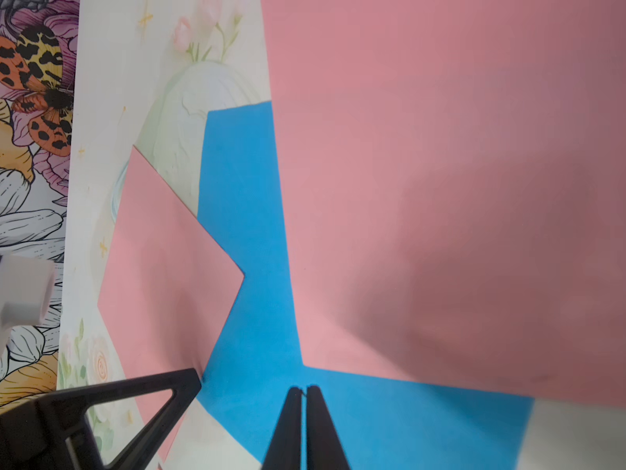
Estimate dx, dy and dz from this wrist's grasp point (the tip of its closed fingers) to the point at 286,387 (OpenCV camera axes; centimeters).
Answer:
(-1.1, 2.2, 4.3)

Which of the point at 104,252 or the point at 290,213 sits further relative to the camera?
the point at 104,252

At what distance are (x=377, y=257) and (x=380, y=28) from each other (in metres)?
0.086

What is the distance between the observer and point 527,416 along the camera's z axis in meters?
0.085

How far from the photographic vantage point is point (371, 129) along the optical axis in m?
0.111

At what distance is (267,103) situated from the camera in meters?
0.147

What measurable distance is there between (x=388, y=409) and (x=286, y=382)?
0.178 ft

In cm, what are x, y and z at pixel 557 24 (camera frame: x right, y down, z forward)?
(7.1, -5.7, 8.1)

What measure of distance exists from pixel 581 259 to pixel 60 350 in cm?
59.4

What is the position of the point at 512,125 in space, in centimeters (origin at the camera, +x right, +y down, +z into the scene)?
(6.3, -3.2, 8.7)

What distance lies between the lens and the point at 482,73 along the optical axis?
9.1 centimetres

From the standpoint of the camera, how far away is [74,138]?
34.4cm

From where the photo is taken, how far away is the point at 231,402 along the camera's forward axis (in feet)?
0.535

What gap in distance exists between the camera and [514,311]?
8.7 cm

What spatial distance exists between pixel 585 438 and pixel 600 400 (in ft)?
0.041

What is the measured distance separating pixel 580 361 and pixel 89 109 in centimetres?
45.2

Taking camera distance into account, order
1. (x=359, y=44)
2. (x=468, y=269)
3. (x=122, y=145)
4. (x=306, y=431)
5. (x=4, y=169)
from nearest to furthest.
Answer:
(x=306, y=431)
(x=468, y=269)
(x=359, y=44)
(x=122, y=145)
(x=4, y=169)

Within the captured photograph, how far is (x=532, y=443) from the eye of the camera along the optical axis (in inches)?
3.33

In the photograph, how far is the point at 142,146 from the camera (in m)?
0.239

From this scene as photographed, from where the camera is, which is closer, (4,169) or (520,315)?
(520,315)

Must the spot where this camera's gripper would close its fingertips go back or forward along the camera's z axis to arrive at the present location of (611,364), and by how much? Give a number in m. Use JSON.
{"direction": "back", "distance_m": 0.018}

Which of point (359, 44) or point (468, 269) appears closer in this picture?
point (468, 269)

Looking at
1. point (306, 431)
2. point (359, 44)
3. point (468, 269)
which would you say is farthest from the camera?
point (359, 44)

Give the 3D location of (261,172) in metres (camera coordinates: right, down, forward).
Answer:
(-0.029, -0.033, 0.148)

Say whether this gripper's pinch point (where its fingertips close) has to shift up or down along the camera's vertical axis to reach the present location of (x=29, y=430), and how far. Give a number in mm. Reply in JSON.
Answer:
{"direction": "down", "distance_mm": 29}

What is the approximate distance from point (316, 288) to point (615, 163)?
0.105 metres

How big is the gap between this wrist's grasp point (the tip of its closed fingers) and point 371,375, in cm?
3.4
